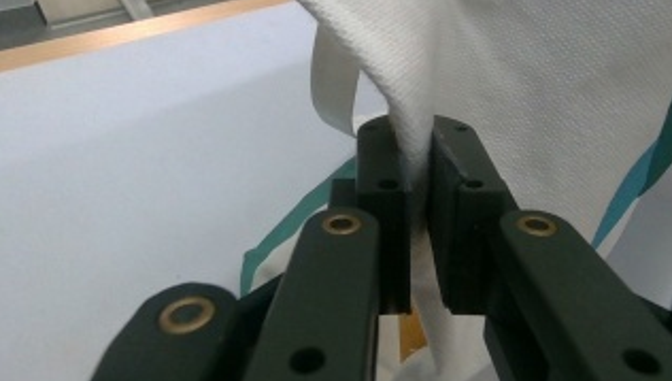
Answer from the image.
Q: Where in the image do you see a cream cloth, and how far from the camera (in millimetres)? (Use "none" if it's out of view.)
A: (x=420, y=139), 100 mm
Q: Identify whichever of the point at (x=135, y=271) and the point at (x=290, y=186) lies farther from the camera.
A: The point at (x=290, y=186).
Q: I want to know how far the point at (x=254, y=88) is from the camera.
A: 372 mm.
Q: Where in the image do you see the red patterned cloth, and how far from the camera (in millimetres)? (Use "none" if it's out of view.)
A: none
